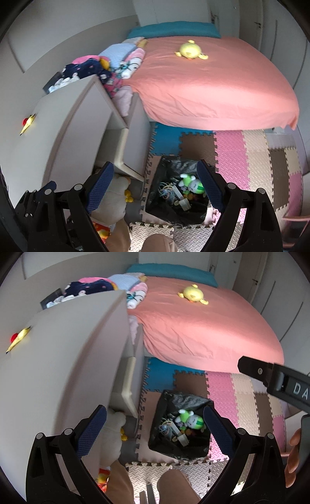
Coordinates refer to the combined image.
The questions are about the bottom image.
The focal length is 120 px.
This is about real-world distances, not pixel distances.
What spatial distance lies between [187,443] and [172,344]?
2.203 feet

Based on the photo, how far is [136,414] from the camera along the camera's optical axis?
0.77 metres

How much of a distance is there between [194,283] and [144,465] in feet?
6.99

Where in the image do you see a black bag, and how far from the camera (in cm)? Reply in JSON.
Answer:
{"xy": [186, 400], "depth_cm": 67.7}

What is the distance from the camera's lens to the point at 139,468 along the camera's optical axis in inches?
23.95

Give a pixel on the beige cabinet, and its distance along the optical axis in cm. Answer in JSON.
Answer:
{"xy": [68, 359], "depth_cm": 14.6}

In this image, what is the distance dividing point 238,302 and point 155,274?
4.018 ft

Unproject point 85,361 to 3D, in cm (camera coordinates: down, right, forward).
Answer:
(-2.4, -11.2, 16.8)

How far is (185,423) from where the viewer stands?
2.434 ft

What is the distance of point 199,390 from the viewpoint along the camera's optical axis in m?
0.94

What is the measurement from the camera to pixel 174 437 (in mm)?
702

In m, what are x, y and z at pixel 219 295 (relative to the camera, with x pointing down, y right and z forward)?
(-0.989, 0.785, 1.074)

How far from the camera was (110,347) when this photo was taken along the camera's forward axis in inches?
10.81

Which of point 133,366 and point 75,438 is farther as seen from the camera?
point 133,366

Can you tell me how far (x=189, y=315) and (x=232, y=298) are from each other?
1.11 m

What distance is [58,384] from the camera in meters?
0.12

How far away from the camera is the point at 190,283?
1.24 metres

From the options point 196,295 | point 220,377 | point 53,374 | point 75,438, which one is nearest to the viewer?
point 75,438

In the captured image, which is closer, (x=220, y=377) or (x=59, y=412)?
(x=59, y=412)
